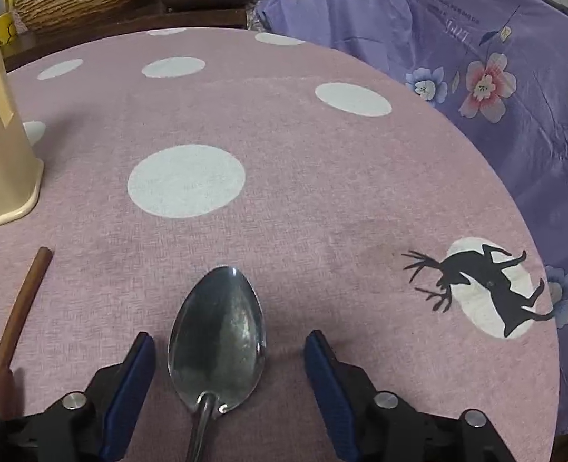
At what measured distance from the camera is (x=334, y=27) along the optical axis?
58.9 centimetres

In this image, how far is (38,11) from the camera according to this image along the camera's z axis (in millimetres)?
453

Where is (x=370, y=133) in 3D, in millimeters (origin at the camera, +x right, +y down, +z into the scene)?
(70, -77, 243)

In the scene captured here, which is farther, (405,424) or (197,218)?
(197,218)

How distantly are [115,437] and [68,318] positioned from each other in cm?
8.4

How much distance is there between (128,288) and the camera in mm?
135

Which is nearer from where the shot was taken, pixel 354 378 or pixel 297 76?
pixel 354 378

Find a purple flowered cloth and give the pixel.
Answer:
(519, 71)

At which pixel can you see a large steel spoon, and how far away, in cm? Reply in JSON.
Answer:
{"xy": [216, 342], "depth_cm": 11.0}

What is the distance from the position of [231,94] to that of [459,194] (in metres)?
0.203

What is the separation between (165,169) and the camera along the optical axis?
0.193 metres

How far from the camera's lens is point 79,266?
0.458 ft

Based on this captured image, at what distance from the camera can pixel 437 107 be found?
691 mm

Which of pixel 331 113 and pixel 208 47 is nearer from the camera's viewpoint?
pixel 331 113

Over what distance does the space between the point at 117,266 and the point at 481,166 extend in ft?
0.928

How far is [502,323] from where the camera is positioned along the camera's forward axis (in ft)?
0.466

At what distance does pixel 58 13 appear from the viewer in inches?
18.75

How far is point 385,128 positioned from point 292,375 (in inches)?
8.35

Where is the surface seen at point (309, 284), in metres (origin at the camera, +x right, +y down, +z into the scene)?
(0.012, 0.024, 0.148)
